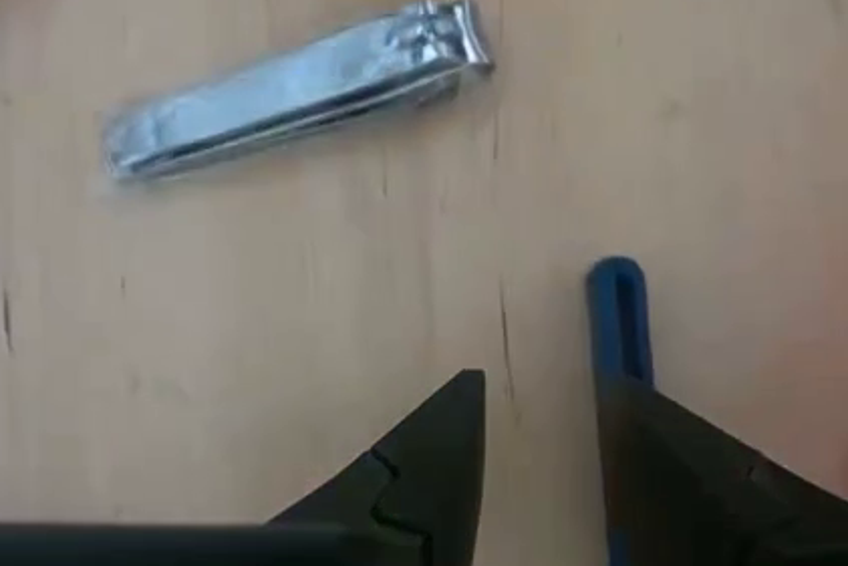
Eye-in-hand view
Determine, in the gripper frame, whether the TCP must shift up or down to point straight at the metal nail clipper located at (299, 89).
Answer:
up
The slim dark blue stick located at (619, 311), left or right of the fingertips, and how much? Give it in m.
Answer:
0.014 metres to the right
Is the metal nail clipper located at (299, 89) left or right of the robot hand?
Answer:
left
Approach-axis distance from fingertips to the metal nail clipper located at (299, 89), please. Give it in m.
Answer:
0.034 metres
